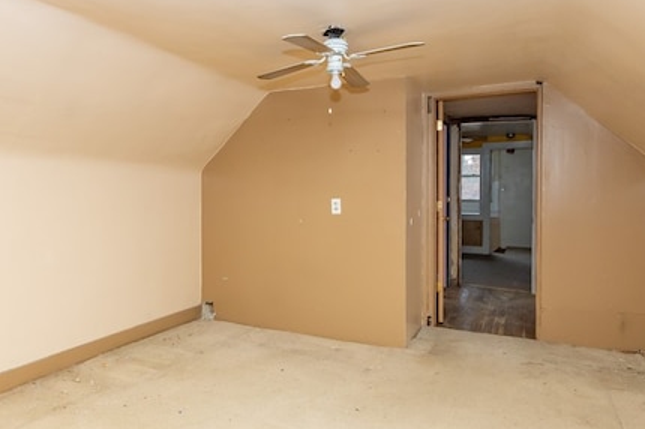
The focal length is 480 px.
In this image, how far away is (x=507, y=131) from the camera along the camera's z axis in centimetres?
946

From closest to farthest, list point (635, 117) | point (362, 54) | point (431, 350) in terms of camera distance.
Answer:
point (362, 54)
point (635, 117)
point (431, 350)

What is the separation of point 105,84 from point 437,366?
3157 mm

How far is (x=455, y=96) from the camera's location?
469cm

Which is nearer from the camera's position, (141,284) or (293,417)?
(293,417)

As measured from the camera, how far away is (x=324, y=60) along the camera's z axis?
9.53 ft

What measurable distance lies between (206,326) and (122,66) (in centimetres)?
265

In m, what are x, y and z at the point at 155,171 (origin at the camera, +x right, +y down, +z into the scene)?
(-1.57, -0.40, 4.41)

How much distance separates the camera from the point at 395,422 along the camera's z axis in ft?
9.05

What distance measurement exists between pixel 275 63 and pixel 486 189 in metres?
7.77

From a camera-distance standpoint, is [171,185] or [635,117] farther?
[171,185]

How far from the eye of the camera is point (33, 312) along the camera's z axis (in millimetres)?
3299

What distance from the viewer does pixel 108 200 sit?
3.94 metres

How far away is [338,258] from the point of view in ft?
14.3

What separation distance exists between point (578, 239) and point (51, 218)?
4.31 meters

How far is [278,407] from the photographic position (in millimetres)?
2937

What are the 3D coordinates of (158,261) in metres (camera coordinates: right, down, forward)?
(-1.58, 0.46, 4.46)

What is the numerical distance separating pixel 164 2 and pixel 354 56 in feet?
3.42

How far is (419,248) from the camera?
461cm

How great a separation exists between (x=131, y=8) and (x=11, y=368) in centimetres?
248

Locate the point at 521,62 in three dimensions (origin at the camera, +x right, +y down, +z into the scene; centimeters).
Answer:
(148, -113, 368)

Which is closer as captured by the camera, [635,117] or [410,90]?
[635,117]

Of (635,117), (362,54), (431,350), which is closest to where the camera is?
(362,54)
